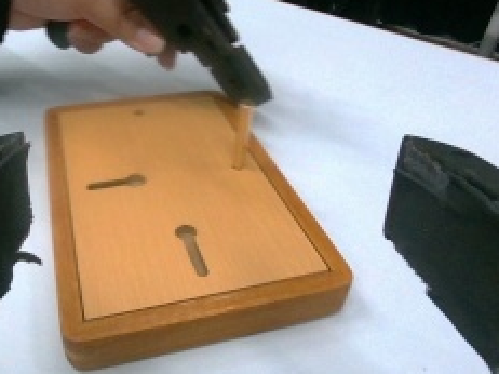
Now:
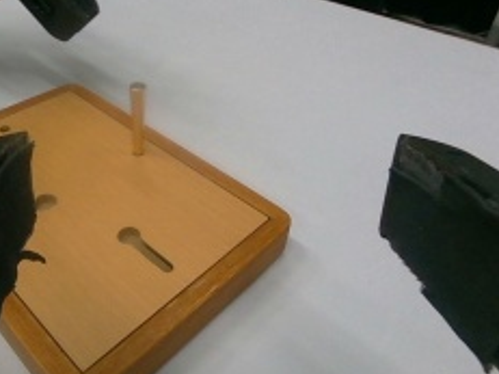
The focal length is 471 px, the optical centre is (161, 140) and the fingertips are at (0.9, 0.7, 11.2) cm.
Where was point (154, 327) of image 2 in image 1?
[159, 314]
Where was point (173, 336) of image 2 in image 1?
[174, 331]
